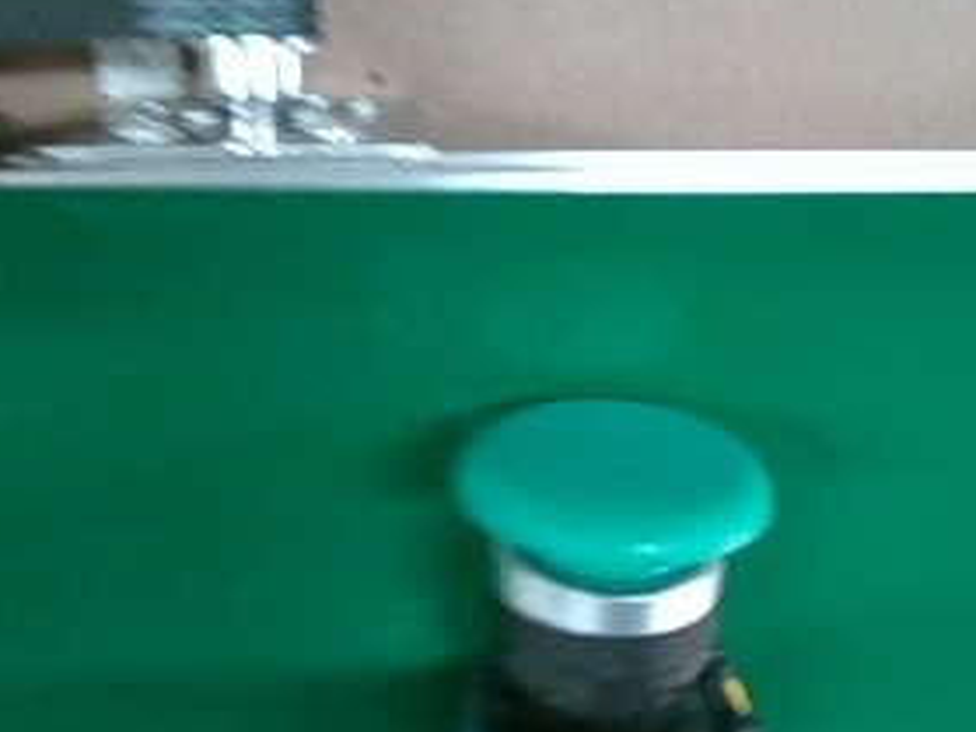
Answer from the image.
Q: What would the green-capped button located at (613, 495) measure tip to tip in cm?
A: 4.1 cm
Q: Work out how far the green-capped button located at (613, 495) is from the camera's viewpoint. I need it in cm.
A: 17.1 cm
